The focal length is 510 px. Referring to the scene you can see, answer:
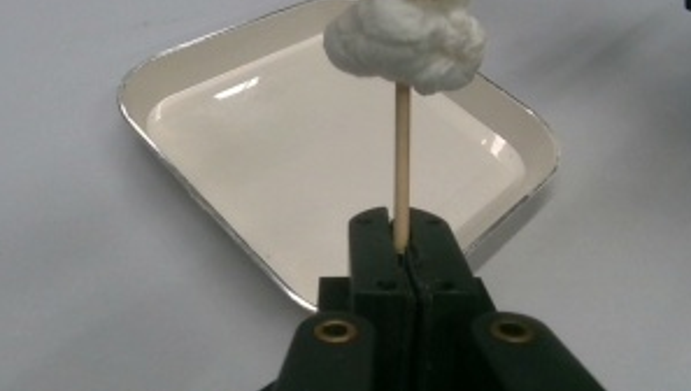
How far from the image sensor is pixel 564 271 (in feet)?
0.676

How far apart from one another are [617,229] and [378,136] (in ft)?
0.380

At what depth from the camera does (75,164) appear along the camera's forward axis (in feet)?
0.650

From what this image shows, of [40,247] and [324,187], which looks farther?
[324,187]

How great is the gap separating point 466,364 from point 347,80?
0.665 feet

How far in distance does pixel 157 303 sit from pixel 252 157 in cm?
7.4

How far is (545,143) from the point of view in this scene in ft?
0.761

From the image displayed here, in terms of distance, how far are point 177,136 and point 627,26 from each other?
1.020 ft

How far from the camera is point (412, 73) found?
0.096m

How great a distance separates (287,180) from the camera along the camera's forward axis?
0.686 feet

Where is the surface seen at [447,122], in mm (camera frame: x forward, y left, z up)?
(250, -50, 36)

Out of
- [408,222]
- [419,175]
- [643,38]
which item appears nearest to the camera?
[408,222]

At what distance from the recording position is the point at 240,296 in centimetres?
17.4

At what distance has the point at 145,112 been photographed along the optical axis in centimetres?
21.5

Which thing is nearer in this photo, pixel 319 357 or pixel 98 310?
pixel 319 357

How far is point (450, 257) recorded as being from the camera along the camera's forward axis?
88mm

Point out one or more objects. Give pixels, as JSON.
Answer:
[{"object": "thin wooden skewer", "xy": [403, 161]}]

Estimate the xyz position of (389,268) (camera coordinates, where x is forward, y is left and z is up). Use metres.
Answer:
(0.085, -0.007, -0.012)
